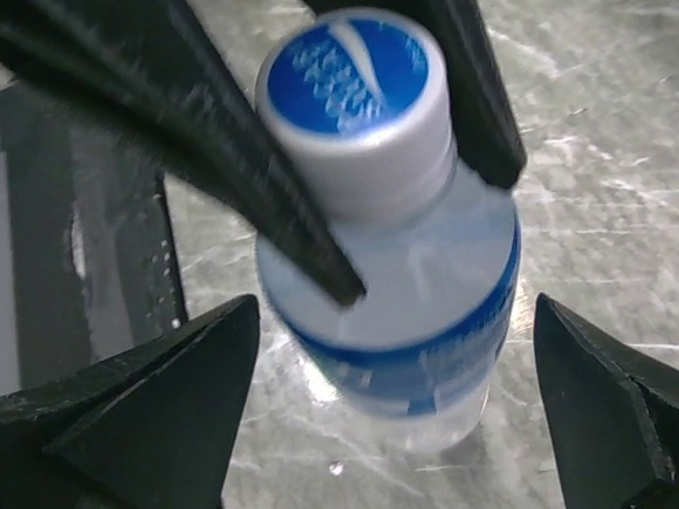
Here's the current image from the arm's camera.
- measured fingertip distance to the white cap: 8.1 cm
